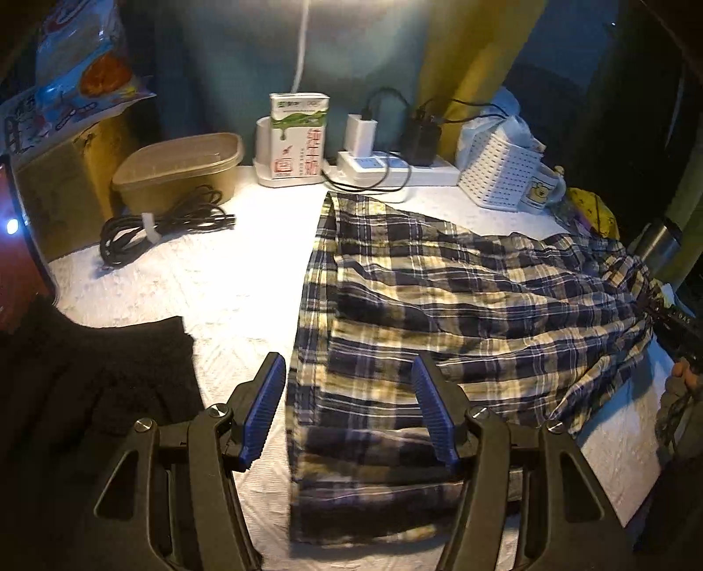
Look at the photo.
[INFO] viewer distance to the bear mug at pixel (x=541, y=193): 0.353 m
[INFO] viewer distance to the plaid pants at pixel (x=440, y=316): 0.196 m
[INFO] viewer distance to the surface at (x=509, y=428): 0.064 m
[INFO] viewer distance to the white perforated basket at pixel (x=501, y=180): 0.323 m
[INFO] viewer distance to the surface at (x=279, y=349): 0.180 m
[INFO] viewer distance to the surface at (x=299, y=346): 0.173 m
